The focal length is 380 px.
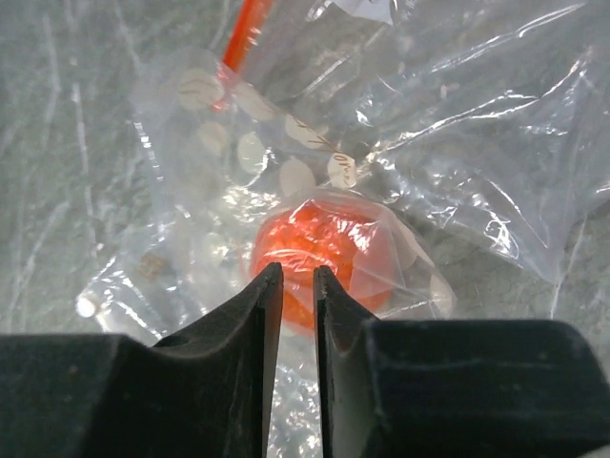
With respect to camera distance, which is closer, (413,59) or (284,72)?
(413,59)

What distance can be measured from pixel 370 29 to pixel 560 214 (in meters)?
0.160

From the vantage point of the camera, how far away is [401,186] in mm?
228

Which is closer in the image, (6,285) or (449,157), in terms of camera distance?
(449,157)

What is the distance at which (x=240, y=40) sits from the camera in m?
0.289

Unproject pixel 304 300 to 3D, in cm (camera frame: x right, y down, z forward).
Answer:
(-0.4, 3.7, 18.7)

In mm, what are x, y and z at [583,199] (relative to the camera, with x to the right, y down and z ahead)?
(136, -13, 186)

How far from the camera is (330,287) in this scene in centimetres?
11.2

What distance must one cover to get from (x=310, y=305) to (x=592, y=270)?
0.141m

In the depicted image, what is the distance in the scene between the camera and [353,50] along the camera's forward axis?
0.809 ft

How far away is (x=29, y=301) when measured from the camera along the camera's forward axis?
40.9 centimetres

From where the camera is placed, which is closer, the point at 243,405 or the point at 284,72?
the point at 243,405

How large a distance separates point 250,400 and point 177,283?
0.257m

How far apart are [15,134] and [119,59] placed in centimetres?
19.0

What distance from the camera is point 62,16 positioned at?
15.80 inches

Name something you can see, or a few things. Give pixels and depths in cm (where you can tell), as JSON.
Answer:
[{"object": "clear dotted zip-top bag", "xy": [287, 172]}, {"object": "orange glossy plastic fruit", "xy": [324, 252], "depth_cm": 19.0}]

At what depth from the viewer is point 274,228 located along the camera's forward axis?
0.204 metres

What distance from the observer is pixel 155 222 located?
32.3cm
